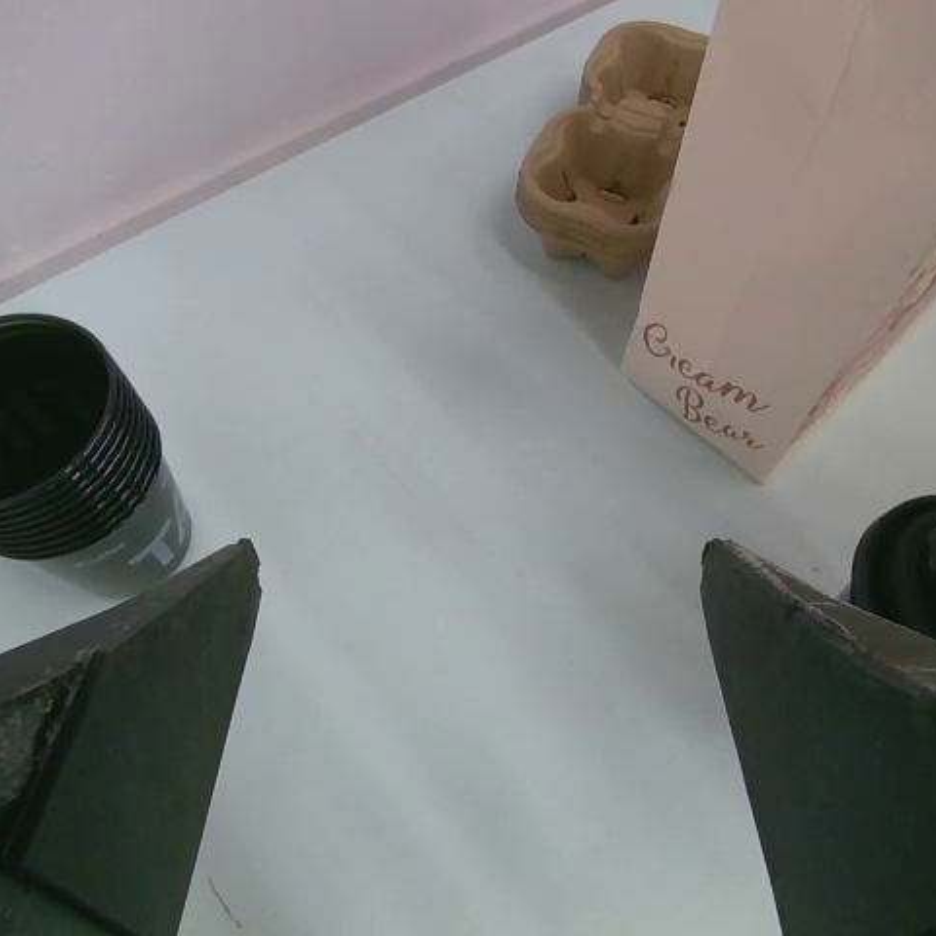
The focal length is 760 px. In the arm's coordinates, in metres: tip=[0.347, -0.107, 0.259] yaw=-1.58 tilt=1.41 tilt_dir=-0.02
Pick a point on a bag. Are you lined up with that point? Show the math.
Bag: pixel (862, 137)
Spot straight below the gripper: (480, 771)
Offset right in the picture ≈ 0.137 m
Offset up in the picture ≈ 0.176 m
Picture right, in the arm's axes = (cos(yaw), sin(yaw)) = (cos(-1.58), sin(-1.58)) = (-0.009, -1.000)
Picture up, in the arm's axes = (-sin(yaw), cos(yaw)) = (1.000, -0.009)
Move = offset right · picture right + offset up · picture up = 0.137 · (-0.009, -1.000) + 0.176 · (1.000, -0.009) = (0.175, -0.139) m
Goal = tip + move = (0.347, -0.107) + (0.175, -0.139) = (0.522, -0.246) m
Distance to move = √(0.175² + (-0.139)²) = 0.223 m
Lined up (within 0.02 m)? 0.223 ≥ 0.02, so no
